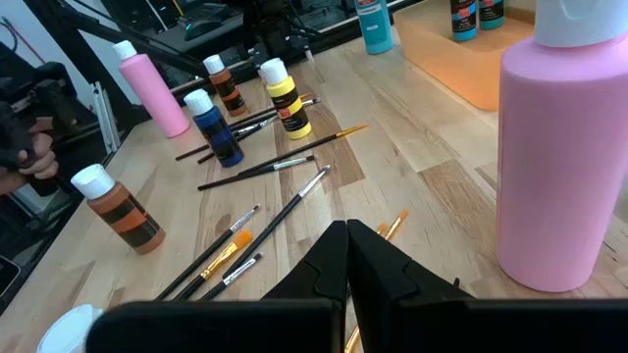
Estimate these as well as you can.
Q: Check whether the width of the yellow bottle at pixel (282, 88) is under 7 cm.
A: yep
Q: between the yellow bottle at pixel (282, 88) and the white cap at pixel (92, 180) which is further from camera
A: yellow bottle
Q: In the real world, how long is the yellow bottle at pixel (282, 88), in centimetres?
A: 10.0
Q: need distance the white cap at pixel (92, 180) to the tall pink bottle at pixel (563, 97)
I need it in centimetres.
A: 33.9
